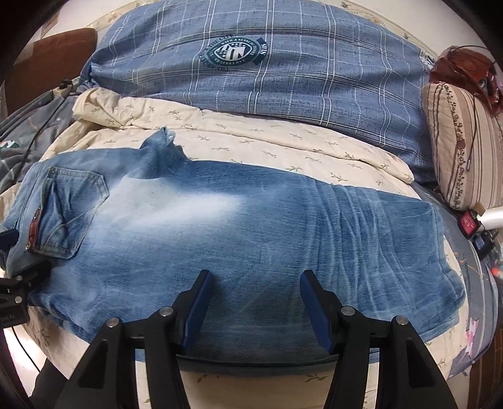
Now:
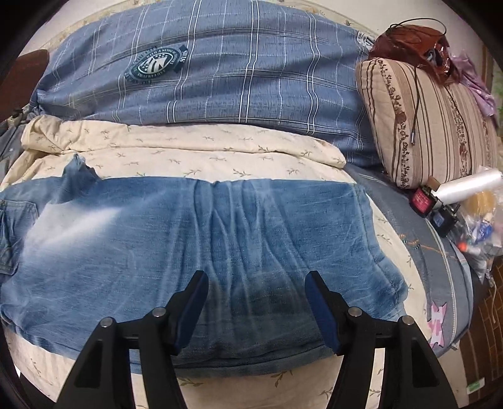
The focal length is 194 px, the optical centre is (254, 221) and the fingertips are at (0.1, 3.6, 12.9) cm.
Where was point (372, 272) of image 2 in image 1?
[442, 280]
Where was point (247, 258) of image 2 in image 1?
[368, 259]
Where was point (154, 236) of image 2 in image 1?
[292, 231]
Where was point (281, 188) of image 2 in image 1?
[386, 200]
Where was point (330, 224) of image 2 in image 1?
[417, 236]
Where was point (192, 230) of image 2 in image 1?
[326, 229]
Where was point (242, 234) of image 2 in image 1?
[364, 237]
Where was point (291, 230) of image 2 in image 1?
[394, 238]
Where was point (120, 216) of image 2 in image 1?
[248, 204]
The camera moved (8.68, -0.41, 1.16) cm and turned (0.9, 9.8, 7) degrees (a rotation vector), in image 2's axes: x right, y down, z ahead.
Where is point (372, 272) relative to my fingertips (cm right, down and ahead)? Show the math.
In image 1: (442, 280)
Lens distortion: too large to triangulate
Estimated depth: about 16.9 cm
Right of the camera: about 12.2 cm
Down from the camera: about 5.2 cm
Offset = (right, down, depth) - fingertips = (12.2, 5.2, 16.9) - (0.1, 3.6, 12.9) = (12.1, 1.6, 4.0) cm
Between the fingers? no
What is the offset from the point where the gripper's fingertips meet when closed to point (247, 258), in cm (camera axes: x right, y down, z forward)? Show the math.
In image 1: (368, 259)
Lens distortion: too large to triangulate
Estimated depth: about 15.7 cm
Right of the camera = (x - centre x) * depth / focal length = (247 - 254) * 15.7 / 194 = -0.6 cm
Down from the camera = (y - centre y) * depth / focal length = (258 - 221) * 15.7 / 194 = 3.0 cm
Offset = (right, down, depth) - fingertips = (-0.6, 3.0, 15.7) - (0.1, 3.6, 12.9) = (-0.7, -0.6, 2.8) cm
Between the fingers? no
